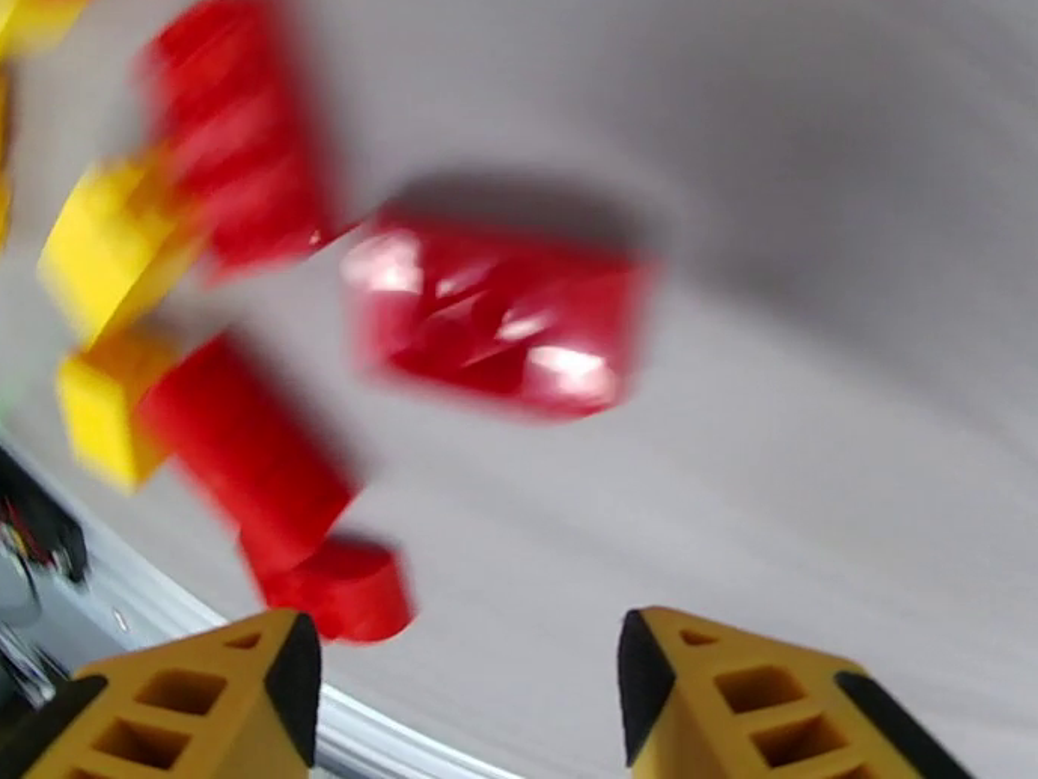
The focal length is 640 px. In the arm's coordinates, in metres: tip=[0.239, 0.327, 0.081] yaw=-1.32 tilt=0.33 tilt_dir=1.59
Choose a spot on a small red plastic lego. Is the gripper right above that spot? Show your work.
Small red plastic lego: at (217, 418)
Going straight down, the gripper lands at: (580, 423)
Error right in the image ~ -0.091 m
Error up in the image ~ -0.002 m
Image right, in the arm's axes = (cos(yaw), sin(yaw)) = (cos(-1.32), sin(-1.32)) = (0.248, -0.969)
Image up, in the arm's axes = (-sin(yaw), cos(yaw)) = (0.969, 0.248)
Move = error right * image right + error up * image up = -0.091 * (0.248, -0.969) + (-0.002) * (0.969, 0.248) = (-0.025, 0.088) m
Target = tip + move = (0.239, 0.327) + (-0.025, 0.088) = (0.214, 0.415) m
Distance to move = sqrt((-0.025)**2 + 0.088**2) = 0.091 m
Lined up (within 0.02 m)? 0.091 >= 0.02, so no
